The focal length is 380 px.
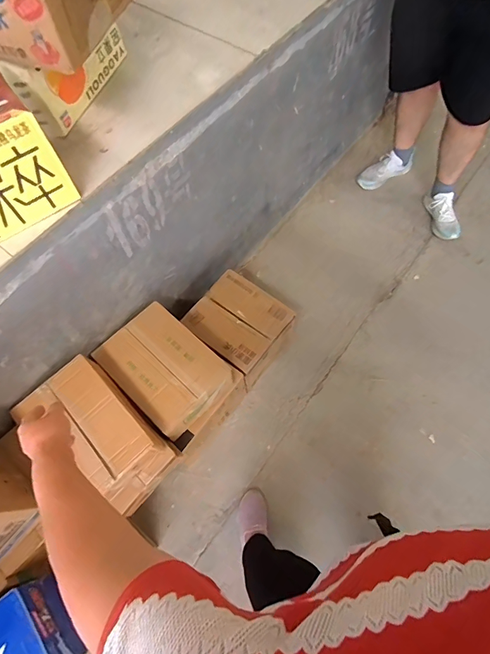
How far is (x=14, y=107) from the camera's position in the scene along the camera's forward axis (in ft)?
2.18

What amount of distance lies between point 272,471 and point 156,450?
55.1 cm

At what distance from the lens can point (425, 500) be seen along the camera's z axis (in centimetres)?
127.9

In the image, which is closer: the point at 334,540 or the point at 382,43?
the point at 334,540

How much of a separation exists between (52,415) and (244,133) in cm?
103.6

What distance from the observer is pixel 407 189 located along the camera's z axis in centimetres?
190.9

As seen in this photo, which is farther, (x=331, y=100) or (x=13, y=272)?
(x=331, y=100)

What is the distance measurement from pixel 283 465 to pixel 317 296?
758mm

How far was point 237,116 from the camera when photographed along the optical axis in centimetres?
114.4

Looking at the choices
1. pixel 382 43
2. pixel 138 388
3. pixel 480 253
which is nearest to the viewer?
pixel 138 388

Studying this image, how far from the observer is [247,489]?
1.33m

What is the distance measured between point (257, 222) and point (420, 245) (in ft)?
2.48

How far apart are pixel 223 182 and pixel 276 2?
53.1cm

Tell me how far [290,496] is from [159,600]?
3.764 feet

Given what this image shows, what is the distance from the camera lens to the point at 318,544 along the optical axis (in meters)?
1.25

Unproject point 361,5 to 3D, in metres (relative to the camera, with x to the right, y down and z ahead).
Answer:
(0.389, -1.075, 1.281)

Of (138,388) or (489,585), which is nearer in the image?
(489,585)

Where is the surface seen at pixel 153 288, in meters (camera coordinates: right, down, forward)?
(-0.297, -0.126, 1.243)

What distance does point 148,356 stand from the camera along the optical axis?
1.13 metres

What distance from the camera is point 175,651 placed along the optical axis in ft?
0.73

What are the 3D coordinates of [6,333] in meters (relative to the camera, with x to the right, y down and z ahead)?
(-0.525, 0.013, 0.843)

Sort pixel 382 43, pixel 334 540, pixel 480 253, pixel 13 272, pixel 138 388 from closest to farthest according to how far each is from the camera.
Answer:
pixel 13 272, pixel 138 388, pixel 334 540, pixel 382 43, pixel 480 253

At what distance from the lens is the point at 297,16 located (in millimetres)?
1144
